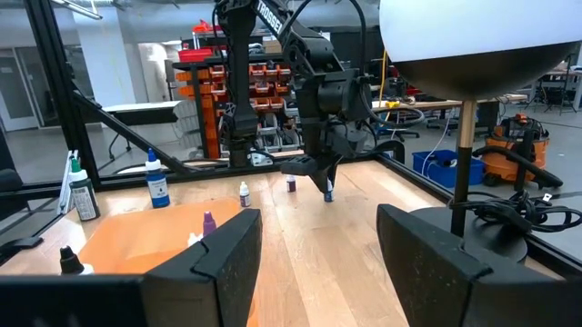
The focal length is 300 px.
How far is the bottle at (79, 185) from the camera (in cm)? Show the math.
Physical size ≈ 12.2 cm
Edge pixels: (72, 158), (90, 219)
Size in the image = sqrt((90 - 72)^2 + (219 - 158)^2) = 64 px
Depth = focal length * physical size / size in the image = 300 * 12.2 / 64 = 57.2 cm
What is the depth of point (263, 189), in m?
0.659
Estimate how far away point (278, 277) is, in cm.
36.9
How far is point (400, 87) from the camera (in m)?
2.734
